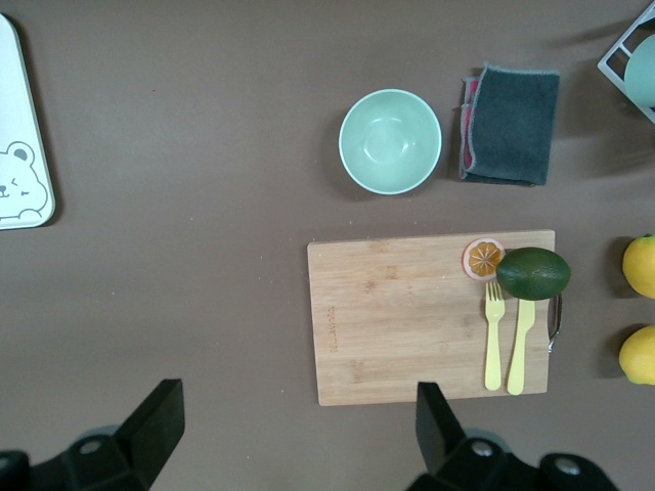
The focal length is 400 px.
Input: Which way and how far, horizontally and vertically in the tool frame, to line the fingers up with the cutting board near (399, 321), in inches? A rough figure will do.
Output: Move 4 inches to the right and 3 inches down.
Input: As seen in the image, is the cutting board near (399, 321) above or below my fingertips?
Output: In the image, the cutting board near (399, 321) is above the fingertips.
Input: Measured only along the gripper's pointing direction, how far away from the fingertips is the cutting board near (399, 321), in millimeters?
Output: 371 millimeters ahead.
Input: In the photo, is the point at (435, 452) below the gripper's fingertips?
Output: Yes.
